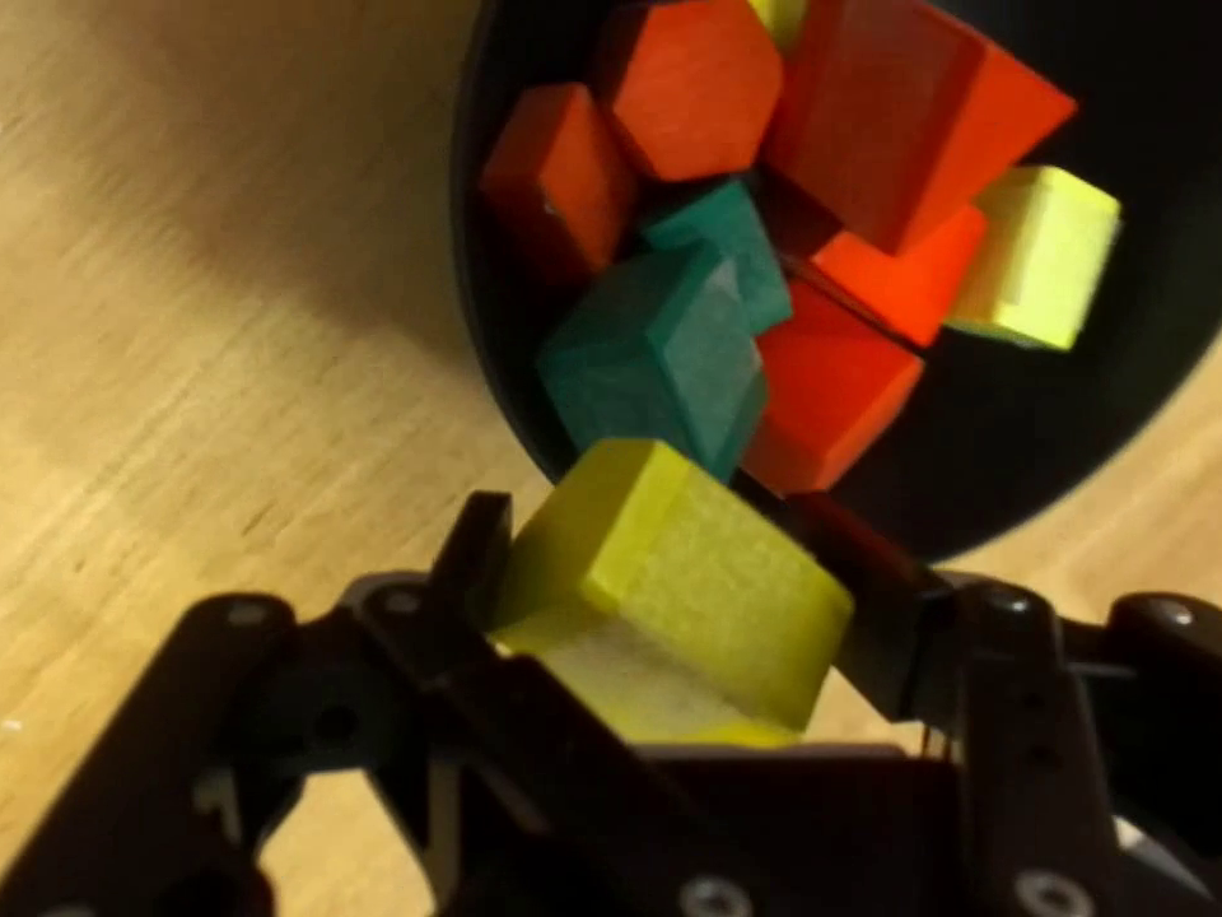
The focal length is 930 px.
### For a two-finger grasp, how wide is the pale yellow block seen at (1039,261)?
0.03 m

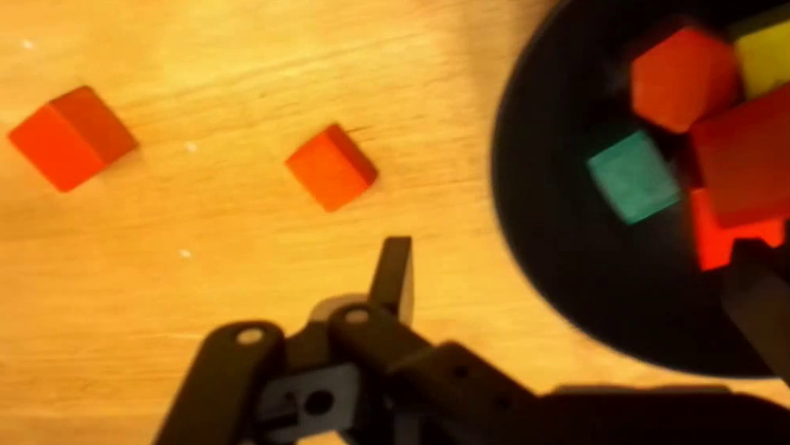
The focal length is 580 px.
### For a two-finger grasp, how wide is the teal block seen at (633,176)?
0.03 m

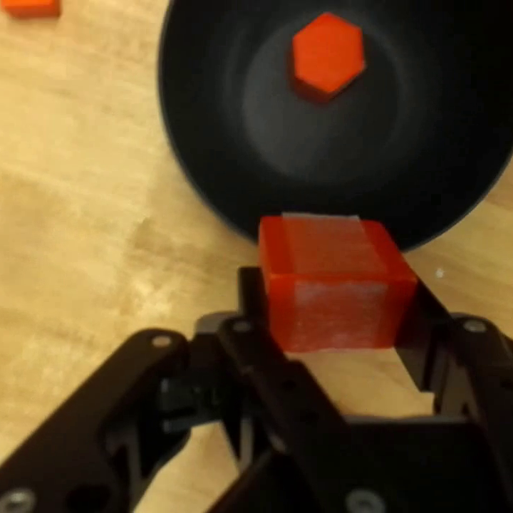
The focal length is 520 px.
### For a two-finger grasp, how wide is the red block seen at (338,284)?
0.04 m

